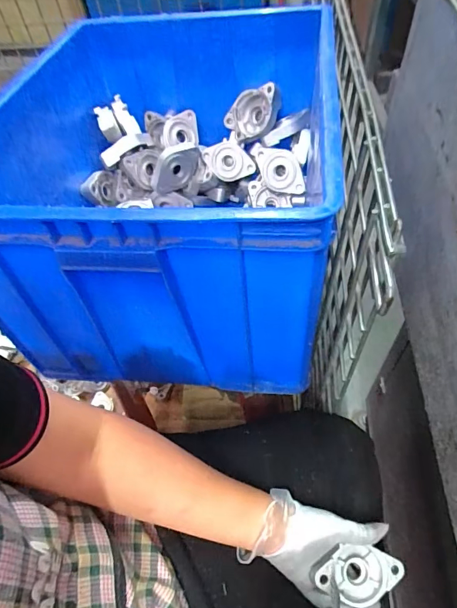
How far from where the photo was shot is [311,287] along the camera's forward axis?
398 millimetres

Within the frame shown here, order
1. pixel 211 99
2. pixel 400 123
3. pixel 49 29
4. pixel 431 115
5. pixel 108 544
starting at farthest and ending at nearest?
pixel 49 29 → pixel 211 99 → pixel 400 123 → pixel 431 115 → pixel 108 544

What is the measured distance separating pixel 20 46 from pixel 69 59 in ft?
1.902

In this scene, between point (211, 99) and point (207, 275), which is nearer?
point (207, 275)

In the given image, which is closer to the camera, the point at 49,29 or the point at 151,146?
the point at 151,146

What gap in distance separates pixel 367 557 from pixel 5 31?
53.81 inches

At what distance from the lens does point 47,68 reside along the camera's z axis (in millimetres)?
631

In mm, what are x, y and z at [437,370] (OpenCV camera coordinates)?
(202, 68, 378)

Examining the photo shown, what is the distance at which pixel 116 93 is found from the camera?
778 mm

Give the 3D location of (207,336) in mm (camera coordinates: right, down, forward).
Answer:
(-25, 44, 480)

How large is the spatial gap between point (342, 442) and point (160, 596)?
267 millimetres

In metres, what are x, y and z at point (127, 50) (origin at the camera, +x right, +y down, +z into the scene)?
(-0.169, -0.417, 0.745)

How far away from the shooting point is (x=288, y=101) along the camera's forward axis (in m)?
0.812

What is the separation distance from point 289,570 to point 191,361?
27.1 centimetres

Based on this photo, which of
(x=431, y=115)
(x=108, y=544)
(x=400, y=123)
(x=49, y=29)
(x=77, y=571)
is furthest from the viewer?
(x=49, y=29)

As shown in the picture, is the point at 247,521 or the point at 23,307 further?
the point at 23,307

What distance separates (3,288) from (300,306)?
32.5 centimetres

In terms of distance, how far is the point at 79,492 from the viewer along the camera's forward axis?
34.4 cm

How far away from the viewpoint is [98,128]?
2.377ft

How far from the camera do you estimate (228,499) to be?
389 millimetres

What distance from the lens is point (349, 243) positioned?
502mm

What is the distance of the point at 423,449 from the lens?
679 millimetres

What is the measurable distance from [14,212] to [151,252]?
119 mm
